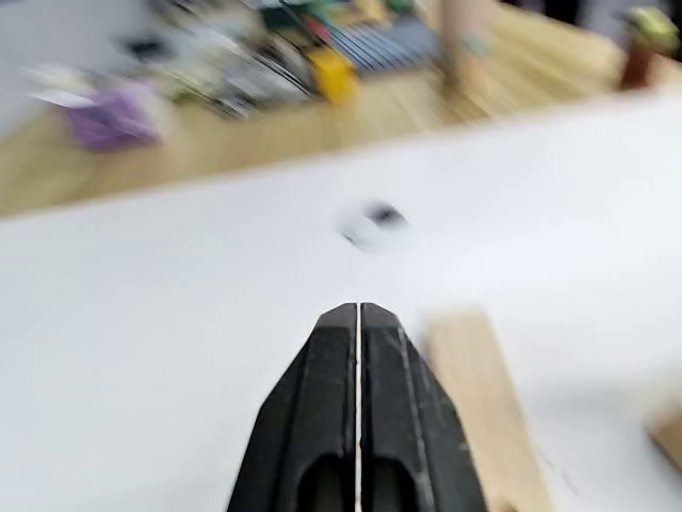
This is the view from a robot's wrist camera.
The point at (558, 78) lies at roughly 17.6 inches from the camera.
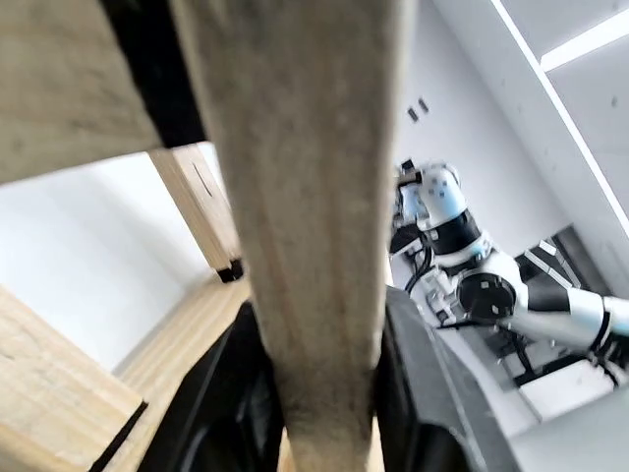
The point at (135, 247) lies at roughly 9.2 inches from the camera.
